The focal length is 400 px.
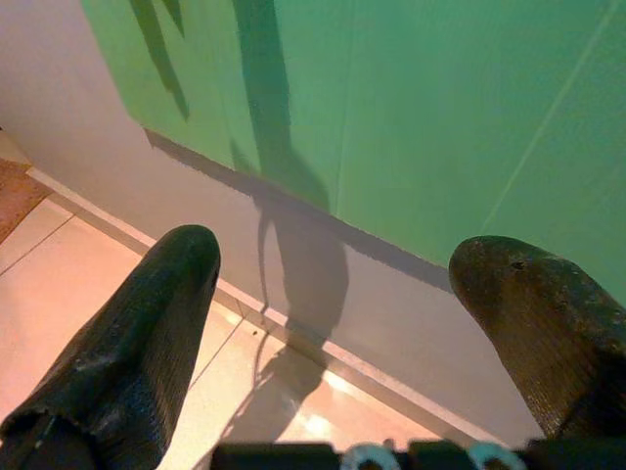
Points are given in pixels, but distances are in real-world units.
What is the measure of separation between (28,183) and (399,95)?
1.137 metres

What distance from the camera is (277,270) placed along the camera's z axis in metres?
0.604

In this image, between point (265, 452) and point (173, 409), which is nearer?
point (265, 452)

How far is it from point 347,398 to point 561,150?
2.058ft

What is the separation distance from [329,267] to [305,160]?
182 millimetres

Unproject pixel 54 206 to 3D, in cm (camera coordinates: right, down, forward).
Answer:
(-65.5, -6.3, 101.0)

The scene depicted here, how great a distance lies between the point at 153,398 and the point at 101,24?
0.435 m

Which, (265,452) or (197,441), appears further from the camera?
(197,441)

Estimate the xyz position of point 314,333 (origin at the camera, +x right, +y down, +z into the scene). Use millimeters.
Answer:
(9, 187, 716)

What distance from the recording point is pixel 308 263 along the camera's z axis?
1.709ft

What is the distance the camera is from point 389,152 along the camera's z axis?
29.0cm

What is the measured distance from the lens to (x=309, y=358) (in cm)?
77.2

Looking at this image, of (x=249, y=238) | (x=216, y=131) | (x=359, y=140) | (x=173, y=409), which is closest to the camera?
(x=173, y=409)

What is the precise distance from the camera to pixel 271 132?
35.7 cm

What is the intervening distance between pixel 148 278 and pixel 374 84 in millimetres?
225

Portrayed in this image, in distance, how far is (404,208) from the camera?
323 millimetres

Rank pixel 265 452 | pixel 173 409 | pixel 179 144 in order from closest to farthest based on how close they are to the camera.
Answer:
pixel 265 452, pixel 173 409, pixel 179 144

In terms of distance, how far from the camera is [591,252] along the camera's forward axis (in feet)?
0.823

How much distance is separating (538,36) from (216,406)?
2.455ft

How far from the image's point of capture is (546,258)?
0.077 meters

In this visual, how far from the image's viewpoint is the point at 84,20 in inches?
16.09

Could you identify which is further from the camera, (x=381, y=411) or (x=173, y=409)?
(x=381, y=411)

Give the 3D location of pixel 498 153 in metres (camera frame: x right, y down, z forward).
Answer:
(0.117, -0.048, 0.241)
